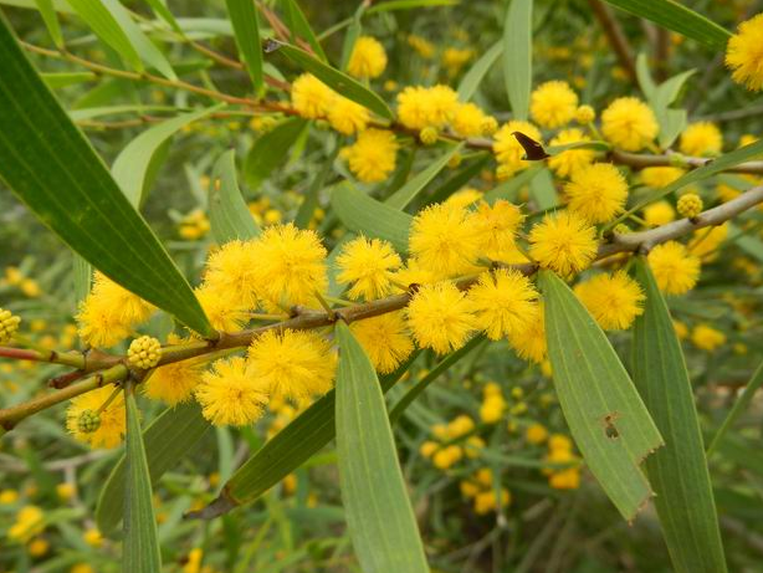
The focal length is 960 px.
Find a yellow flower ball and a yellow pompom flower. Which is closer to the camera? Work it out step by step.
Yellow flower ball: pixel (629, 123), depth ≈ 19.0 cm
Yellow pompom flower: pixel (293, 363), depth ≈ 13.8 cm
Compare the depths: 13.8 < 19.0
Answer: yellow pompom flower
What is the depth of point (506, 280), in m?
0.14
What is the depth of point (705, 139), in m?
0.21
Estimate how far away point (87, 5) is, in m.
0.17
